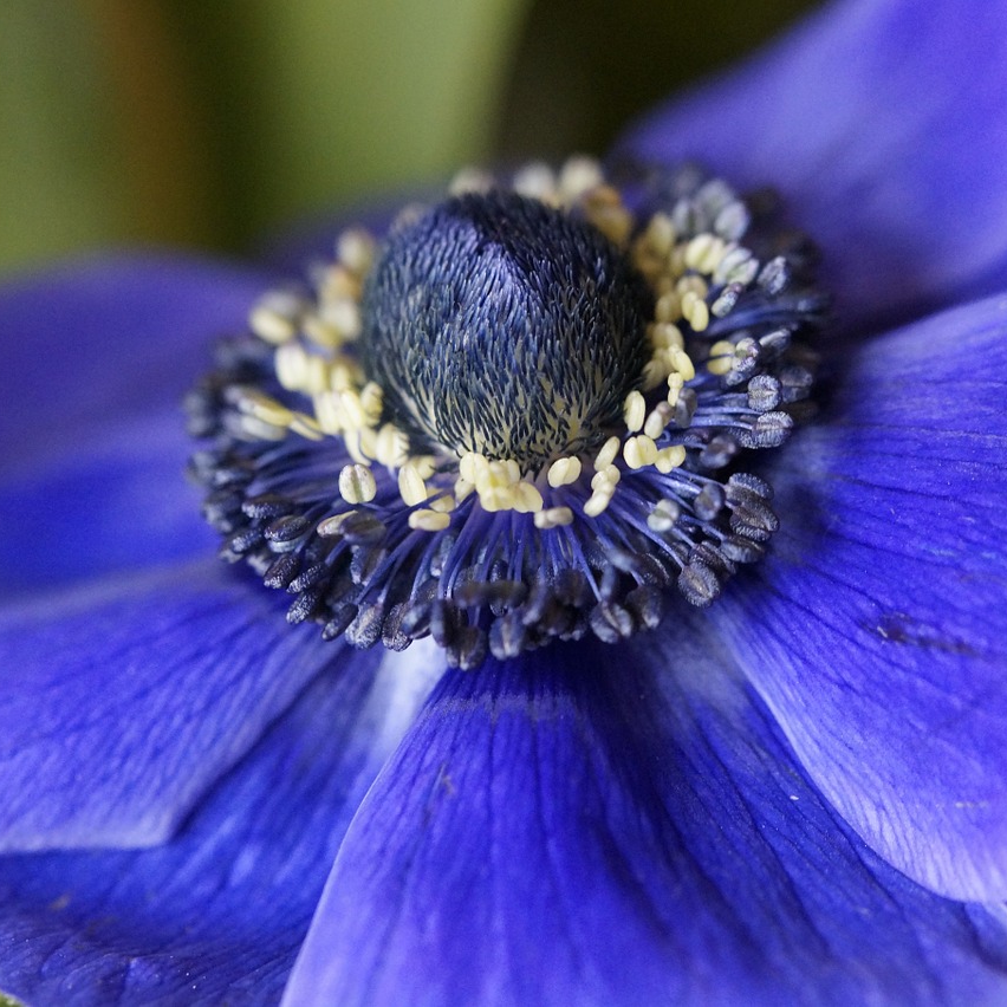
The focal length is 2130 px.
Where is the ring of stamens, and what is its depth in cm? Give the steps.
Position in the image: (506, 513)
Edges: (229, 536), (819, 323)
Size in the image = sqrt((819 - 229)**2 + (536 - 323)**2) = 627 px
Actual size ~ 2.7 cm
Distance from the camera = focal length * actual size / size in the image = 2130 * 2.7 / 627 = 9.2 cm
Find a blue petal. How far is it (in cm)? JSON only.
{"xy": [630, 857], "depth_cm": 7.9}
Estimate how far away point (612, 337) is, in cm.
9.1
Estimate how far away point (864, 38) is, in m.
0.11
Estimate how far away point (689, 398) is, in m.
0.09
